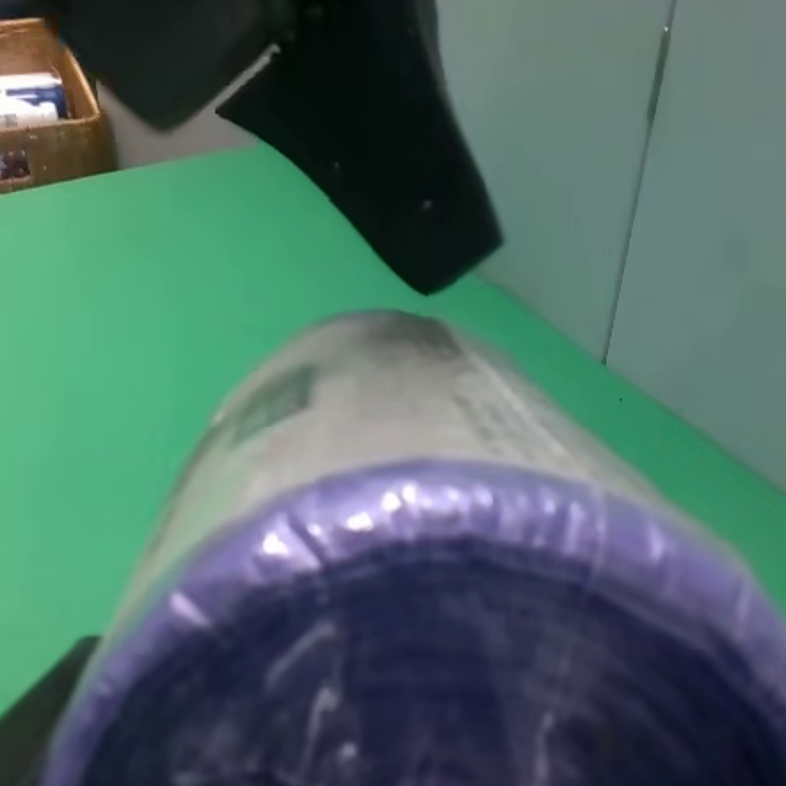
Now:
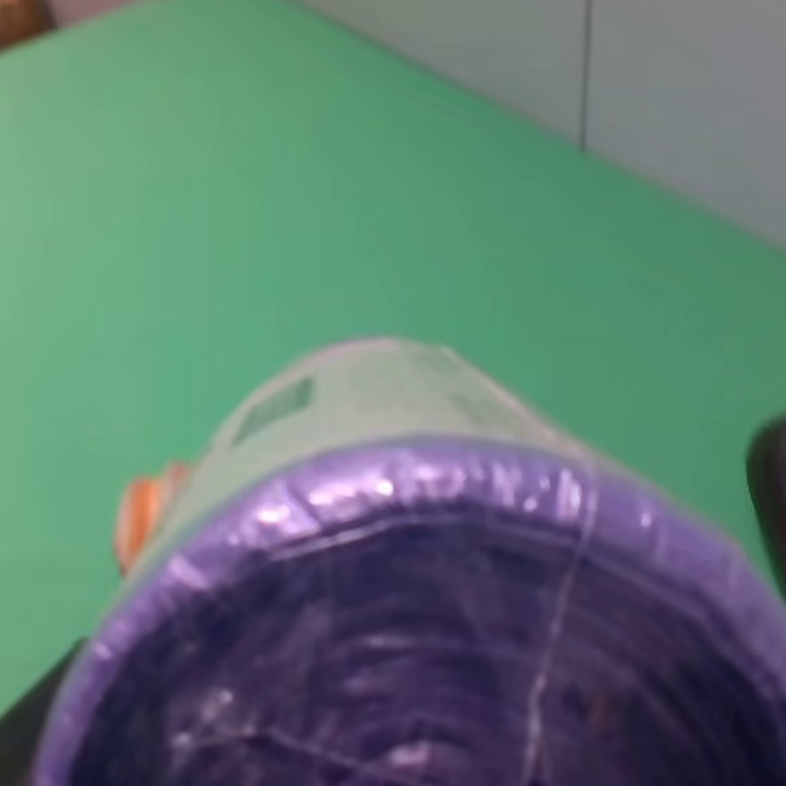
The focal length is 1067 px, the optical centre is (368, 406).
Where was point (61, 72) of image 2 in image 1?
[122, 208]
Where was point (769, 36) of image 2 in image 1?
out of view
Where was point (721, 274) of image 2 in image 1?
[722, 512]
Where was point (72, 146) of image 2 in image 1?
[121, 281]
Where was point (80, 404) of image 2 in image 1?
[89, 536]
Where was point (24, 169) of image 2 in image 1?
[71, 295]
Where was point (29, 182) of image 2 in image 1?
[75, 308]
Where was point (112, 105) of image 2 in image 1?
[166, 249]
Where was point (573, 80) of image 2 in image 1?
[604, 305]
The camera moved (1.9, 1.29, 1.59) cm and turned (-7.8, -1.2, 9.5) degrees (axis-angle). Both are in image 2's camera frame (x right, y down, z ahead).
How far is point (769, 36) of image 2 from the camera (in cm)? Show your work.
Same point in image 1: out of view, so can't triangulate
Depth by eye ≈ 48.2 cm
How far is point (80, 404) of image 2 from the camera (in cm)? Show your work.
Same point in image 1: (89, 536)
Lens distortion: small
Without the rotation = (89, 536) rotated by (7.8, 1.2, -9.5) degrees = (128, 432)
Parallax in x = 128 - 80 = 48 px
Pixels from centre = 128 - 368 = -240 px
Depth = (focal length * move right - pixels from centre * move ahead) / parallax = (1067 * 1.9 - (-240) * 1.59) / 48 = (2027.3 - (-381.6)) / 48 = 2408.9 / 48 = 50.2 cm
